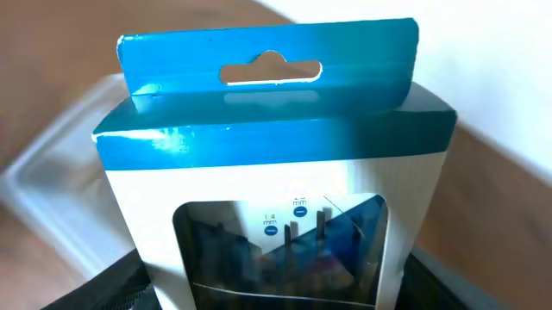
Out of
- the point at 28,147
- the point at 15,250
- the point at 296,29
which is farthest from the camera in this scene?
the point at 28,147

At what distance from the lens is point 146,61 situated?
64 millimetres

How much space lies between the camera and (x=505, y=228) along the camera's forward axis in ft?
1.27

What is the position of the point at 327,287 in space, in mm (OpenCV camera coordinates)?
(15, 38, 80)

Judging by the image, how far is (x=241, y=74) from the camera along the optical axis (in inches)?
17.96

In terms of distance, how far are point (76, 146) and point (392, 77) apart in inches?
18.38

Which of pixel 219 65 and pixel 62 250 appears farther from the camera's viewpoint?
pixel 62 250

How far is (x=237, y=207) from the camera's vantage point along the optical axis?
0.07 m

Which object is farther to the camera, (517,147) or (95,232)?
(517,147)

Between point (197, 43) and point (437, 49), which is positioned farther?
point (437, 49)

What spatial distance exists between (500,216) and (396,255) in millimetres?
436

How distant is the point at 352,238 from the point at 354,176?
0.068 ft

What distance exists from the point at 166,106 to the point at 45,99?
0.50m

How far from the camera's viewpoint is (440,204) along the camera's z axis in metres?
0.40

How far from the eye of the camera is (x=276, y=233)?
75 mm

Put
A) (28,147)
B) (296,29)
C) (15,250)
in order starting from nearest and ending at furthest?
(296,29), (15,250), (28,147)

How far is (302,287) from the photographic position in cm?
8.0

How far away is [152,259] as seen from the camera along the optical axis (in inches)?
2.83

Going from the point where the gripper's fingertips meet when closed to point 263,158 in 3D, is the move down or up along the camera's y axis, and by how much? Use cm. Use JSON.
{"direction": "up", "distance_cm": 3.4}

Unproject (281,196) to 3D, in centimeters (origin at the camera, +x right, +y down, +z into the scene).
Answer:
(0.2, 1.0, 6.4)

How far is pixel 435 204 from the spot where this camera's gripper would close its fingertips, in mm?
380

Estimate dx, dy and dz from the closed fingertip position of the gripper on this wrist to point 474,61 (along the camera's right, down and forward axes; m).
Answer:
(0.254, -0.151, 0.255)

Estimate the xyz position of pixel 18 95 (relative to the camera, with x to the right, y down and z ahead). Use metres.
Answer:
(-0.398, -0.092, 0.432)

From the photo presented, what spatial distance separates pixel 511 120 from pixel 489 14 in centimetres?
16.0

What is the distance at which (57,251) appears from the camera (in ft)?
1.18

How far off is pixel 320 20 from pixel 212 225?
1.468 ft

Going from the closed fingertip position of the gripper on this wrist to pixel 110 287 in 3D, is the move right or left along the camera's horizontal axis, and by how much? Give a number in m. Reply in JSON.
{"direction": "left", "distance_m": 0.036}
